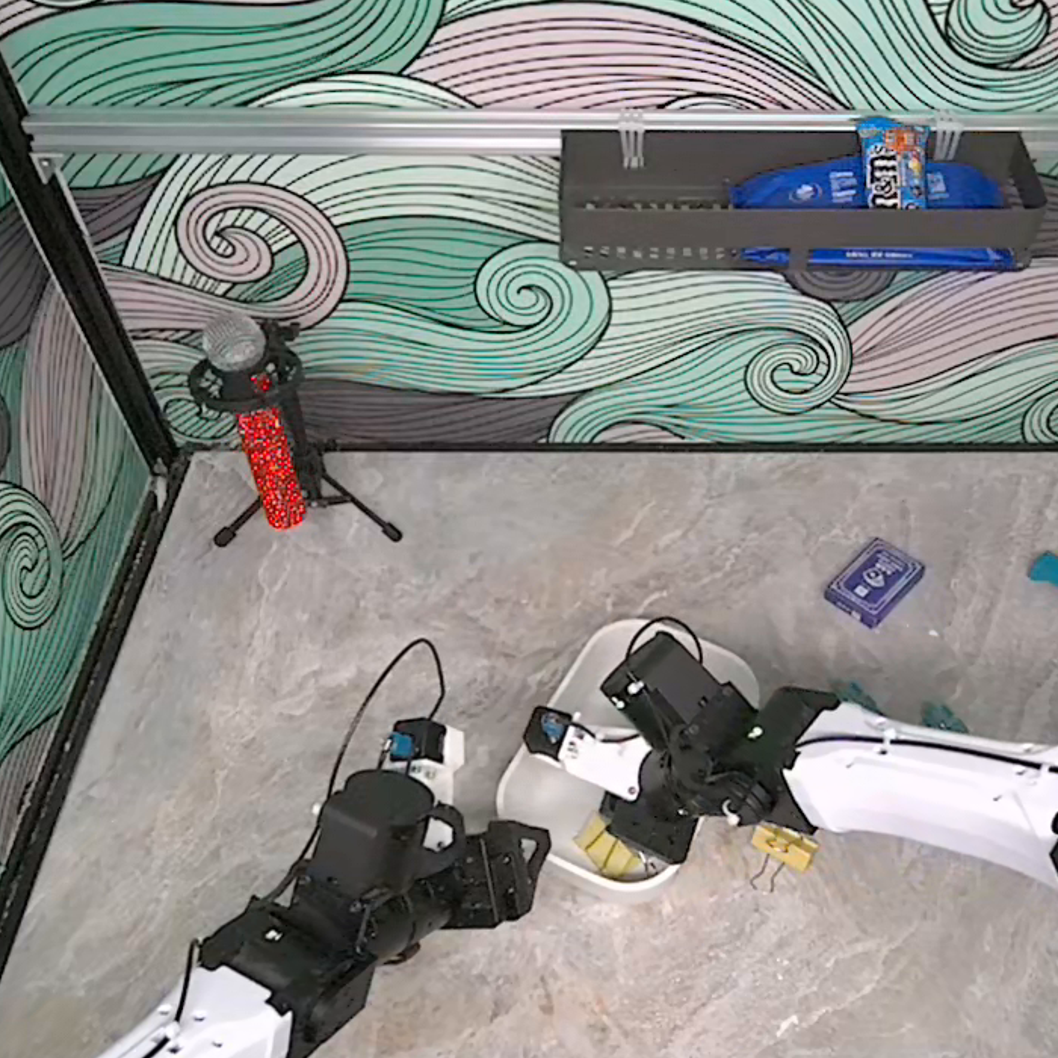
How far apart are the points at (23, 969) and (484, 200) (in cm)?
76.6
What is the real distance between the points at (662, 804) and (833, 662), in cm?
33.8
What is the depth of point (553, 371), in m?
1.20
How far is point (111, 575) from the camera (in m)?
1.18
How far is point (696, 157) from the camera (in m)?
0.97
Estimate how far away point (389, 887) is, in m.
0.67
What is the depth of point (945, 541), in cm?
115.8
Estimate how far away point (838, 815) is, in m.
0.63
